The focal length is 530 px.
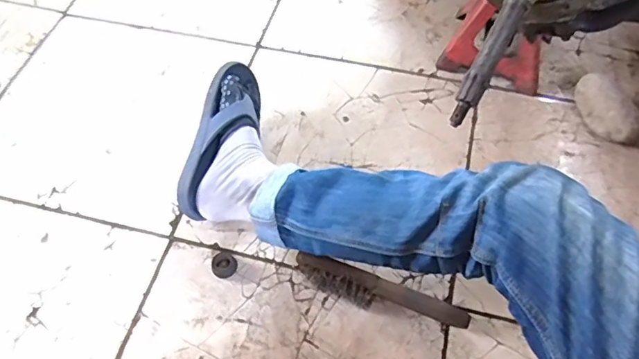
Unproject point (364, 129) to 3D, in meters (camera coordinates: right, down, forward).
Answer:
(0.075, -0.083, 0.870)

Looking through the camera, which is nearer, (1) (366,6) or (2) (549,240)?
(2) (549,240)

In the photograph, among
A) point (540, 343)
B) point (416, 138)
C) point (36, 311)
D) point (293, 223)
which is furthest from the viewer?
point (416, 138)

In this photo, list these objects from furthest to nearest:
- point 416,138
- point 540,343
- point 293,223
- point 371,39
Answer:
point 371,39
point 416,138
point 293,223
point 540,343

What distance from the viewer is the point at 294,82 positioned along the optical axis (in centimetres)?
92.5

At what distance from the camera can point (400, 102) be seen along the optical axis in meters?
0.901

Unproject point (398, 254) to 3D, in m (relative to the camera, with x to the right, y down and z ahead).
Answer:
(0.086, 0.082, 0.573)

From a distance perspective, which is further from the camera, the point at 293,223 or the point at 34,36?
the point at 34,36

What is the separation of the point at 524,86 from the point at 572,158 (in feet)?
0.496

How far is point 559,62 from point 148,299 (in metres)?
0.790

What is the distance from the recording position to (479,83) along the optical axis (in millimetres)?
609

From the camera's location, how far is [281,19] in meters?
1.010

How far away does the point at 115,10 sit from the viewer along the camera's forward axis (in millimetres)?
1024

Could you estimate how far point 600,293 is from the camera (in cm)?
44.2

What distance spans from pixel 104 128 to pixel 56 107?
97mm

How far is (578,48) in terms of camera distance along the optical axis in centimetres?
95.2

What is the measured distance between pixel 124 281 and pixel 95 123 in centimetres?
29.5

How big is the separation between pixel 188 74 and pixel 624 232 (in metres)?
0.731

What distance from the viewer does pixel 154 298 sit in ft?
2.364

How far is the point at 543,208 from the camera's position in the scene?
0.488m

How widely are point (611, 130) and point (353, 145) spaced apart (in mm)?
404

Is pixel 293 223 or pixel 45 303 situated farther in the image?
pixel 45 303

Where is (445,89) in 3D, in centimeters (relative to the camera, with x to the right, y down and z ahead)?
(21.9, -15.6, 91.6)
